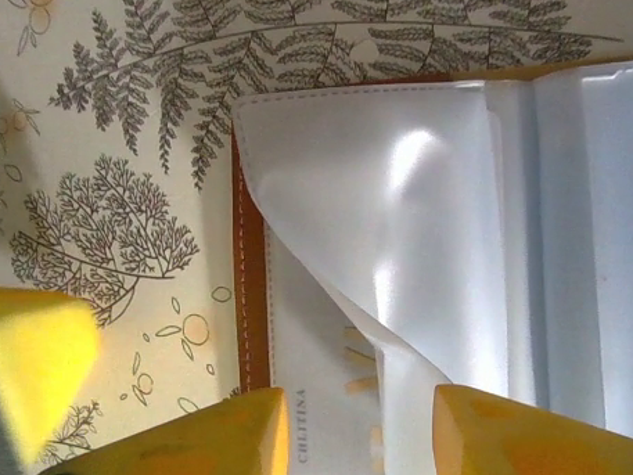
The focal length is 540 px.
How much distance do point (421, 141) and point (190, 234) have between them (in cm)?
7.5

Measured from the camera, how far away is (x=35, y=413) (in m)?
0.13

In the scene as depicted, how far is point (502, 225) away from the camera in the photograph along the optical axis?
109 mm

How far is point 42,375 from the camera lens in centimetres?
12.9

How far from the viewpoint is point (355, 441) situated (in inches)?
5.32

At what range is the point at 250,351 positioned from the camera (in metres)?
0.14

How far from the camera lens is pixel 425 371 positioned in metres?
0.12

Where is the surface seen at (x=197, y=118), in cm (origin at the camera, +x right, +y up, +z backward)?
(-3.3, 3.4, -15.3)

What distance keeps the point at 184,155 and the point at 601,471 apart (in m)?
0.13

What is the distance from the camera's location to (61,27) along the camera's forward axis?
0.17 m

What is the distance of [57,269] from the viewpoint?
0.592 ft

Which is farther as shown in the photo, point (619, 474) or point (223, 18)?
point (223, 18)

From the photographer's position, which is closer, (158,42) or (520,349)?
(520,349)

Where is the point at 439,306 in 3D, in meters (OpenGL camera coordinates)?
(0.027, -0.015, -0.116)

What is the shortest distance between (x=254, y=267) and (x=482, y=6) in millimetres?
83

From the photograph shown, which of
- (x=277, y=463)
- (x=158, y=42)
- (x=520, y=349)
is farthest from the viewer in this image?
(x=158, y=42)

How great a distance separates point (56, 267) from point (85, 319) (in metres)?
0.04

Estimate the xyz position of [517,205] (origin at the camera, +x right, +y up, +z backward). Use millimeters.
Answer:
(41, 6, -108)

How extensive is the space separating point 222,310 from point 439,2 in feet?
0.32

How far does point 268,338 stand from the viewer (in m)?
0.14

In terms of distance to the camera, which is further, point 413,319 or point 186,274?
point 186,274

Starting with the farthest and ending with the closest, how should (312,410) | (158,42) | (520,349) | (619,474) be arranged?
(158,42) > (312,410) > (520,349) > (619,474)

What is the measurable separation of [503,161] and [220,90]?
0.08 m
